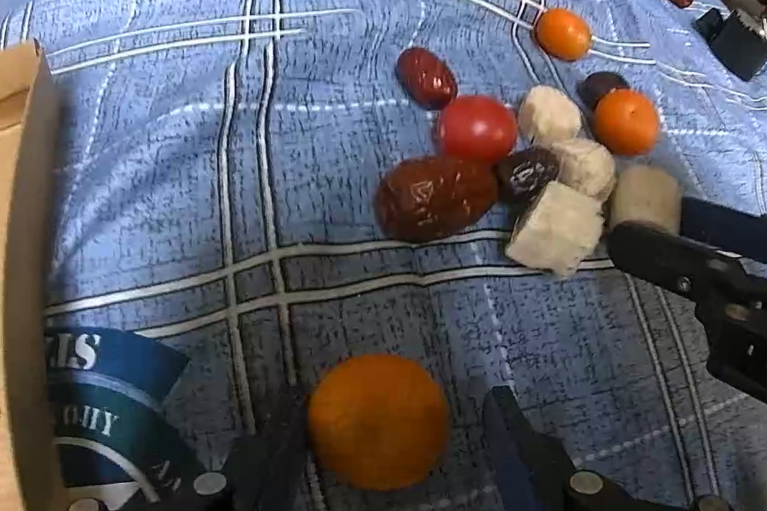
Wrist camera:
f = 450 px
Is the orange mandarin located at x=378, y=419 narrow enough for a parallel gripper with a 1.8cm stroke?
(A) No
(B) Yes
(A) No
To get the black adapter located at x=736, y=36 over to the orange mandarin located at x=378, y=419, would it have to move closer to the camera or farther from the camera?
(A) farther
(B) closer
(B) closer
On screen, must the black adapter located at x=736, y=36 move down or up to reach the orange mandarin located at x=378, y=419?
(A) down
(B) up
(A) down
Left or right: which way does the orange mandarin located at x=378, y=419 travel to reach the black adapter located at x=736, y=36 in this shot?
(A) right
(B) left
(A) right
